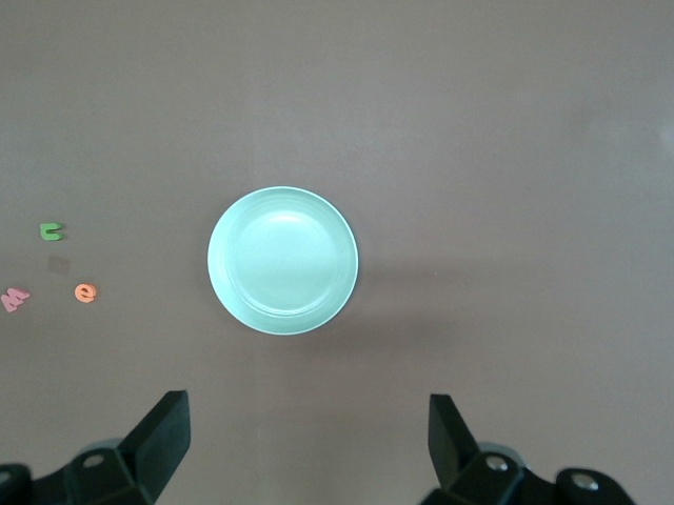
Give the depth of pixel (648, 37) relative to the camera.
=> 518 mm
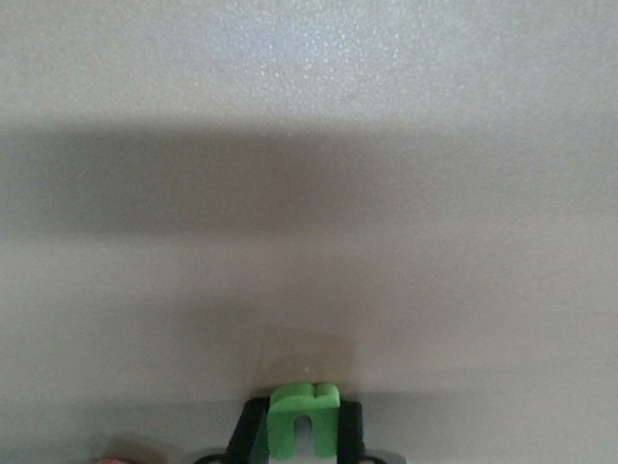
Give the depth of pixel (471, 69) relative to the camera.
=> 133 mm
